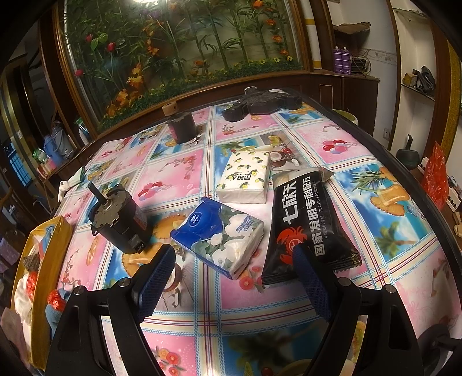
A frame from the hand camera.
**Suppose the black snack packet at pixel (x=305, y=217) gets bumped rightward in the photo. Does that move it toward the centre?**
no

**Which wording, closer to or farther from, turns 'the black snack packet at pixel (x=305, y=217) is ___ the lens than the lemon-print pack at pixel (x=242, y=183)' into an incorrect statement?**
farther from

